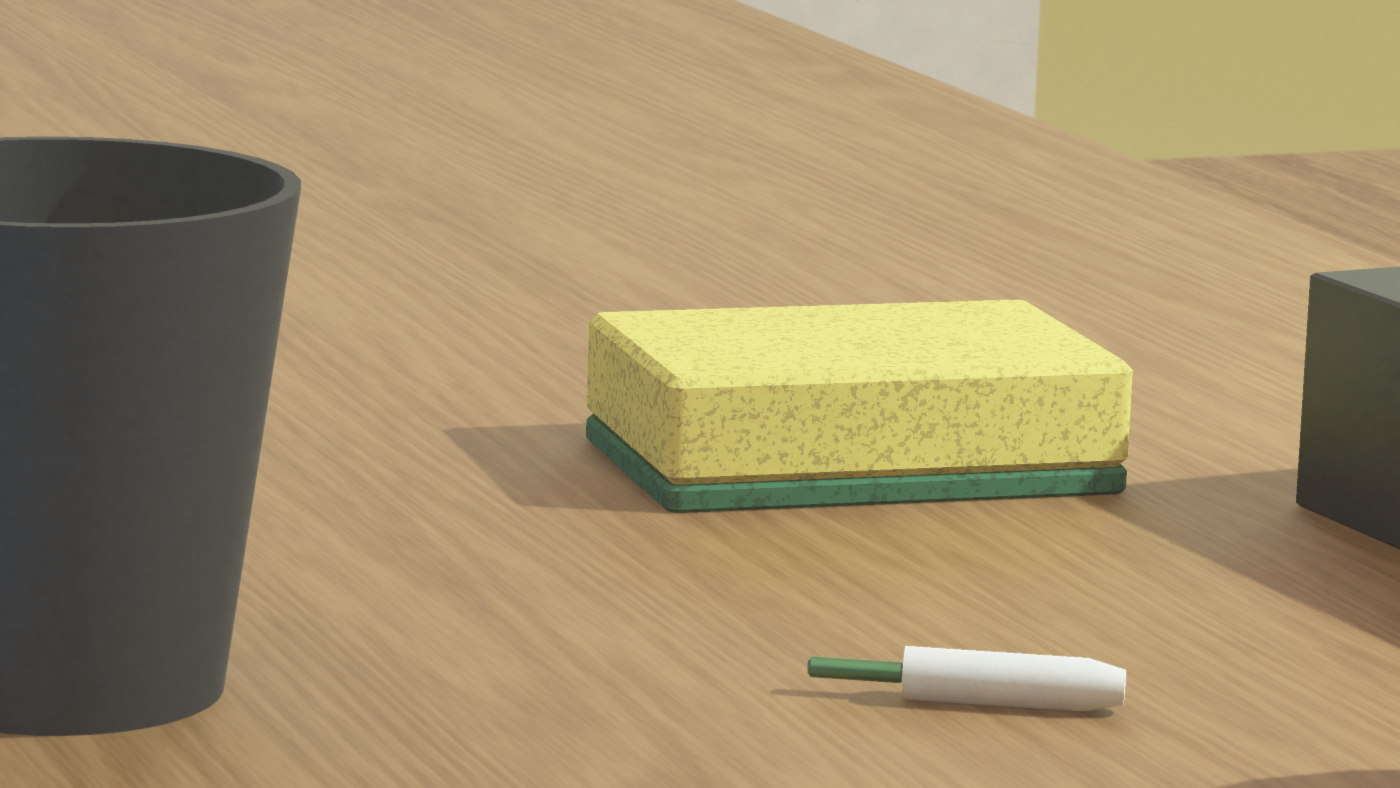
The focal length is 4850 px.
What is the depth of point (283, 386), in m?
1.14
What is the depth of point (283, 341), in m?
1.18
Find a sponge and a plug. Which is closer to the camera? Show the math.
Sponge: pixel (856, 405), depth ≈ 103.8 cm
Plug: pixel (987, 678), depth ≈ 89.7 cm
Compare the depths: 89.7 < 103.8
Answer: plug
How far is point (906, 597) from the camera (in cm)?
97.3
